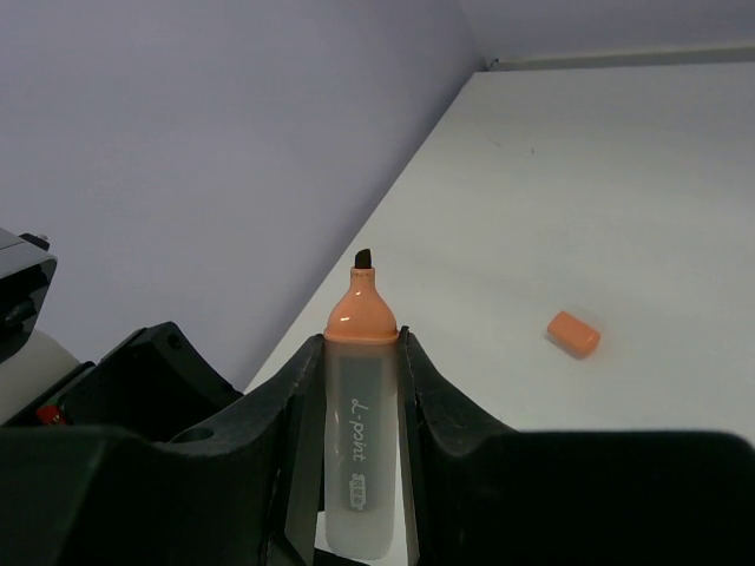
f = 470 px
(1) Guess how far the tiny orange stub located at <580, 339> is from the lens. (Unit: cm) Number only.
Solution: 38.0
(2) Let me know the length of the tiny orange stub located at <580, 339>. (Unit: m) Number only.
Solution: 0.041
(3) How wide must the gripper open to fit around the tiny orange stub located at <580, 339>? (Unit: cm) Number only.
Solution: 2.5
